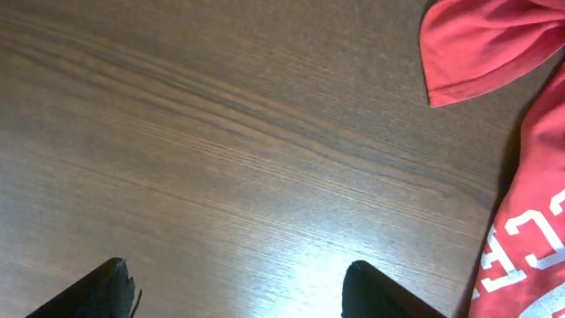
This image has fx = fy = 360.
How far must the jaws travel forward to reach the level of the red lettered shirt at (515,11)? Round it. 9 inches
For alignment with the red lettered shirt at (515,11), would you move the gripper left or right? right
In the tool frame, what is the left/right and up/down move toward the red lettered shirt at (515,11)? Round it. right: 8 inches, up: 2 inches
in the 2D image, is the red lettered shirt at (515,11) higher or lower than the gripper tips higher
